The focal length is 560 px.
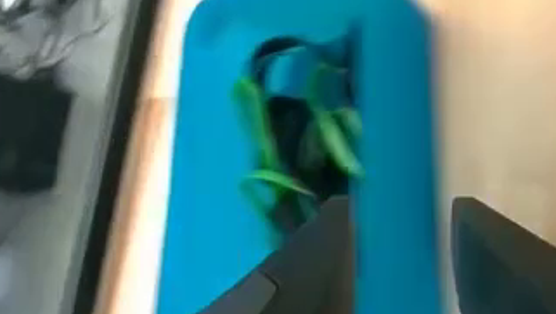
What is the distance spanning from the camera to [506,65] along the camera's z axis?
0.24 metres

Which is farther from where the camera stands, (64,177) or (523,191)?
(64,177)

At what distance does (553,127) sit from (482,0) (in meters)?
0.07

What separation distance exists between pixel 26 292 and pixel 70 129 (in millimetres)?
731

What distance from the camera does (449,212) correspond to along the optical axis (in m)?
0.24

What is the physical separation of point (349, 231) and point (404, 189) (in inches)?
5.22

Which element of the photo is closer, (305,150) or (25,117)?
(305,150)

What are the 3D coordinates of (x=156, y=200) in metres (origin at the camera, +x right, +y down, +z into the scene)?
(-0.085, 0.030, 0.421)

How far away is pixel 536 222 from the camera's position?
0.21 m

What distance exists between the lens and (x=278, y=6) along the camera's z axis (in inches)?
11.52

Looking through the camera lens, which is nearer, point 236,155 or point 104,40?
point 236,155

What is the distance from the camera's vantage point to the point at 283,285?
0.07 m

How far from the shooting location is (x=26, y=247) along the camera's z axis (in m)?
2.73

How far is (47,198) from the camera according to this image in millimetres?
2680

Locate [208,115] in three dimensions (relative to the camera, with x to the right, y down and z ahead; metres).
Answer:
(-0.036, -0.023, 0.307)

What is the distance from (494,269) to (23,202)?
9.965 feet

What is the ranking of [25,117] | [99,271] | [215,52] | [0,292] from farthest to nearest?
[0,292] → [25,117] → [99,271] → [215,52]

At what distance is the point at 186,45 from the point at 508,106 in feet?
0.56

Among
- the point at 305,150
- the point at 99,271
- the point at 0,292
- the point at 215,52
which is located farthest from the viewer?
the point at 0,292

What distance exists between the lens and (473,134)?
24.3 cm

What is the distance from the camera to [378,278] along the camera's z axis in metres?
0.19

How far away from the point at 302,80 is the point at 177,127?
0.07m

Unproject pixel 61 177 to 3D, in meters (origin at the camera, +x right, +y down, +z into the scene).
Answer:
(-0.942, 0.086, 2.629)
